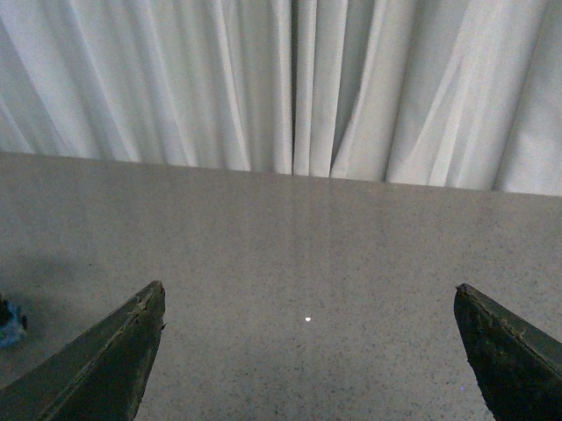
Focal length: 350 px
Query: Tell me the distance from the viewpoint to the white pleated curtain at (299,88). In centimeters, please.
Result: ~57.2 centimeters
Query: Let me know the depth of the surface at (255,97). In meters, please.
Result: ~0.630 meters
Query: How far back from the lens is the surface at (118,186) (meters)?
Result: ~0.676 meters
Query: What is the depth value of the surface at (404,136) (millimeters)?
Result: ~577 millimeters
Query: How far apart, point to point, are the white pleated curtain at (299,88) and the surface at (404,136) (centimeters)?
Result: ~19.1 centimeters
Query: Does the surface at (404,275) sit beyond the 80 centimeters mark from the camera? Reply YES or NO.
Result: NO
